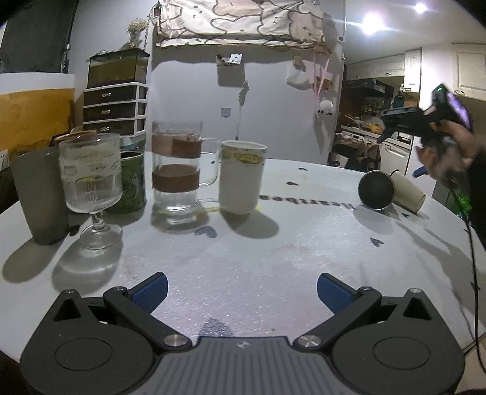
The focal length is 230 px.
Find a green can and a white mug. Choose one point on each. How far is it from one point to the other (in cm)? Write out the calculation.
Green can: pixel (134, 199), depth: about 31.0 cm
White mug: pixel (242, 158), depth: about 28.9 cm
Difference in the image plane: about 16.8 cm
Depth difference = 31.0 - 28.9 = 2.1 cm
Straight-line distance = sqrt(difference in the image plane^2 + depth difference^2) = sqrt(16.8^2 + 2.1^2) = 16.9 cm
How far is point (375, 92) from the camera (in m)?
2.397
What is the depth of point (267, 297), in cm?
20.0
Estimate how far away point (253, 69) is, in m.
1.066
